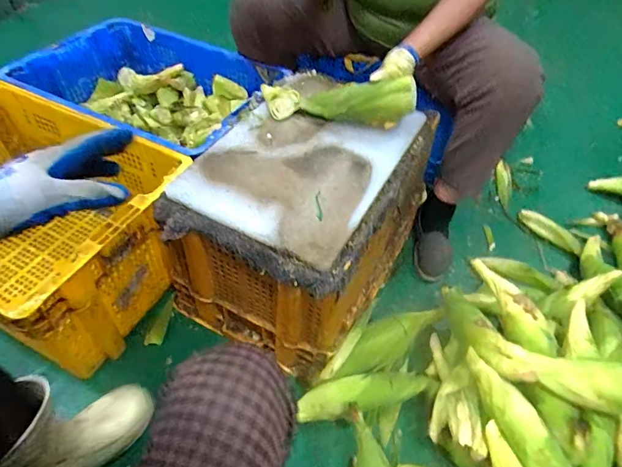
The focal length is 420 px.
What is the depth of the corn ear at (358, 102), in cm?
84.1
